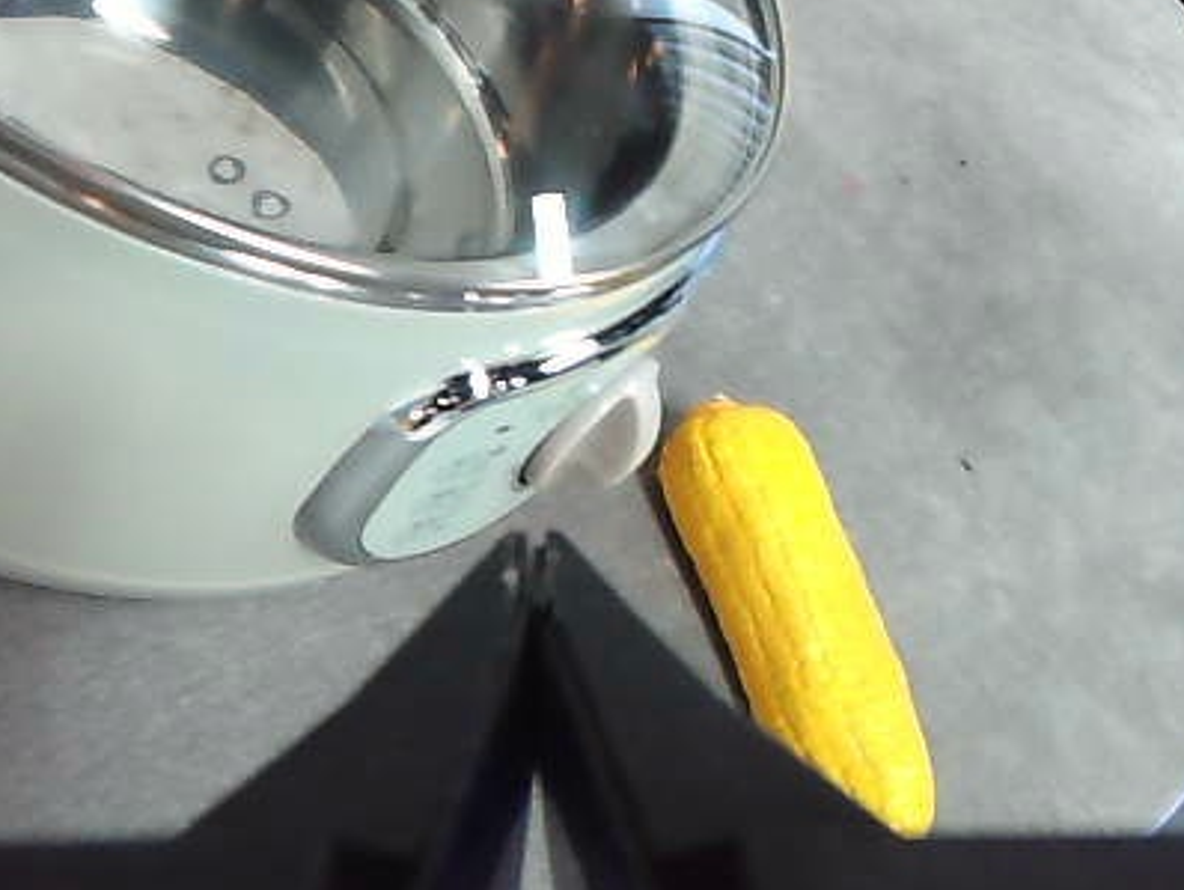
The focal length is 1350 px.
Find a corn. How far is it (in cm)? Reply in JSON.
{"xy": [742, 483], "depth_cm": 39.0}
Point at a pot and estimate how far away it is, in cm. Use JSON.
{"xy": [168, 117], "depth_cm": 38.6}
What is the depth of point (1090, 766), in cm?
43.9
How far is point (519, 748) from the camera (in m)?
0.115
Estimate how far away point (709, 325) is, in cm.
47.3
